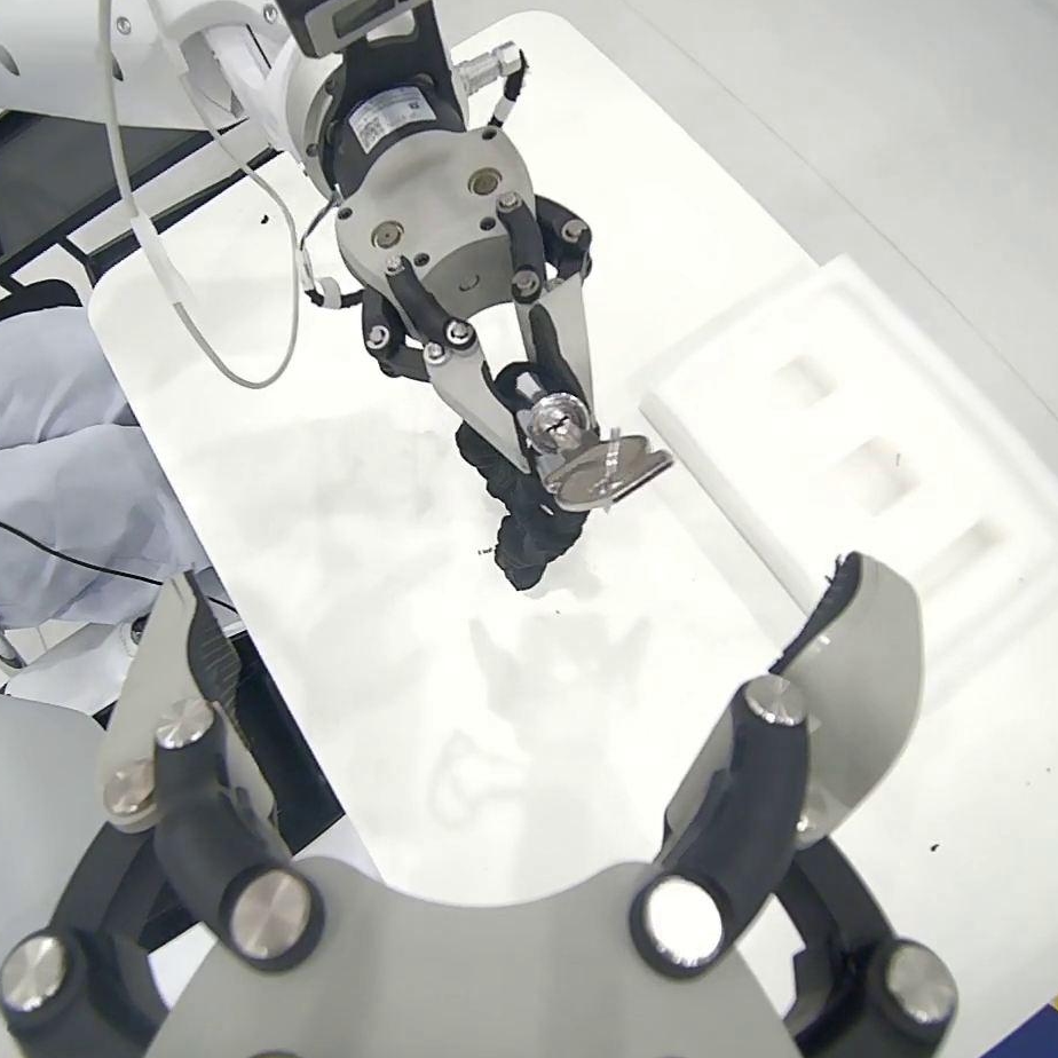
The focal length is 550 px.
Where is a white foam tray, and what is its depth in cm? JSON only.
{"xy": [822, 423], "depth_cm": 41.8}
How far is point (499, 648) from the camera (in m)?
0.448
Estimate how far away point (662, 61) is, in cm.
128.2
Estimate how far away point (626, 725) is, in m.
0.425
